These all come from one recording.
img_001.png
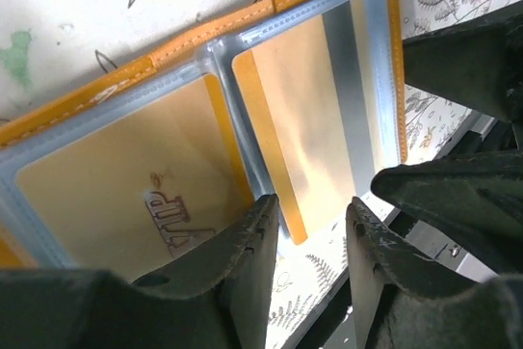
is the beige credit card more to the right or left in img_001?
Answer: Left.
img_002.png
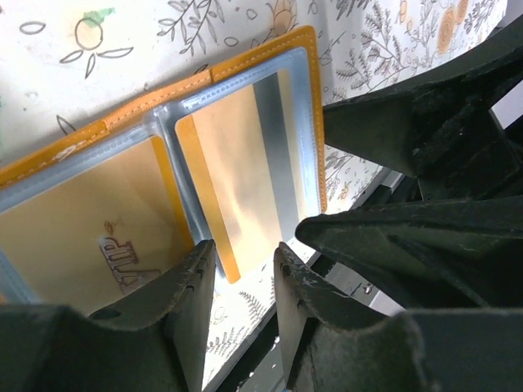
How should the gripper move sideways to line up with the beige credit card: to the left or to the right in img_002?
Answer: Left.
